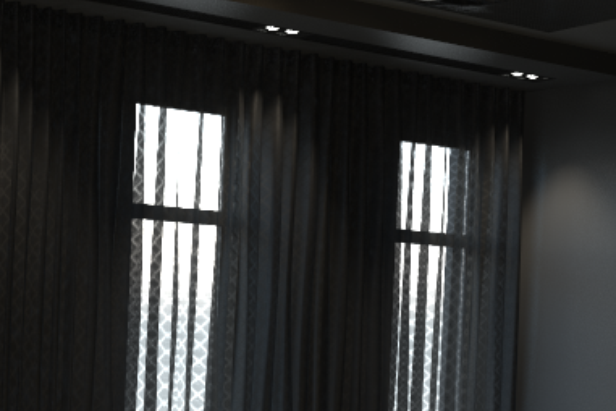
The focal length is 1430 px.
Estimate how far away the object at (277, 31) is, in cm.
924.5
